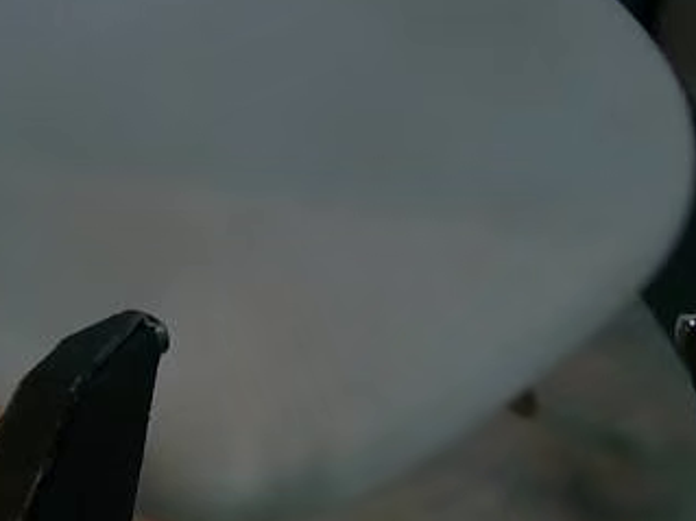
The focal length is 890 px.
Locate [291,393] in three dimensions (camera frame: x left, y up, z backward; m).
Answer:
(0.026, -0.062, -0.416)

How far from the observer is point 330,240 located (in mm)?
461

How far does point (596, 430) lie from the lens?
2.842 ft

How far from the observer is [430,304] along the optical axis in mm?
443

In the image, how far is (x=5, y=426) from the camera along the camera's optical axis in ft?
0.268

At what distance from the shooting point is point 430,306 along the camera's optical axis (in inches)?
17.42

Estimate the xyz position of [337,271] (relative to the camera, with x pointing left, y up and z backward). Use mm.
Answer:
(5, -5, -452)

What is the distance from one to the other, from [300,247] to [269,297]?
0.107 ft

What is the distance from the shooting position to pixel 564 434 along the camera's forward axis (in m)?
0.866

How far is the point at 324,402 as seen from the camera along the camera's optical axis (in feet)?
1.359

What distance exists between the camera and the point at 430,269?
0.453 m

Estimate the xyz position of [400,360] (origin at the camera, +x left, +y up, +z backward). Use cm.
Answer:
(-2.6, -4.8, -42.7)

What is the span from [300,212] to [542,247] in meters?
0.128

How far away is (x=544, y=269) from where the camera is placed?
1.491 ft

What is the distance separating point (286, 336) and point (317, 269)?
0.041 metres
